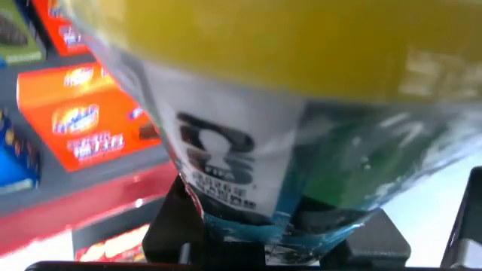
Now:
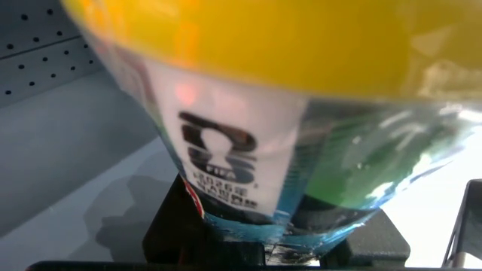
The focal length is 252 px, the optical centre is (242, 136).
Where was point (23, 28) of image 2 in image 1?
out of view
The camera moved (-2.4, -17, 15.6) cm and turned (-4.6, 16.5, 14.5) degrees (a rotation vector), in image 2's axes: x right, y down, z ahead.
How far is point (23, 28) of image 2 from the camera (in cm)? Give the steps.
In image 1: out of view, so can't triangulate
Estimated depth ≈ 26.7 cm
